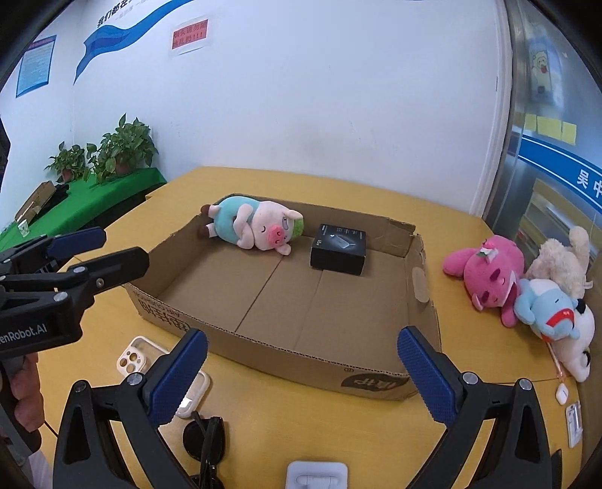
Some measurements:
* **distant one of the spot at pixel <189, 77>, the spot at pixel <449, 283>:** The spot at pixel <189, 77>
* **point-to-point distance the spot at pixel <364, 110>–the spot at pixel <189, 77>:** 83.1 cm
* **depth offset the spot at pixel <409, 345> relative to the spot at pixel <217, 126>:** -79.1 cm
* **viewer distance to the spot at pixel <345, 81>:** 65.9 cm
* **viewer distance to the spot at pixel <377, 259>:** 47.9 cm
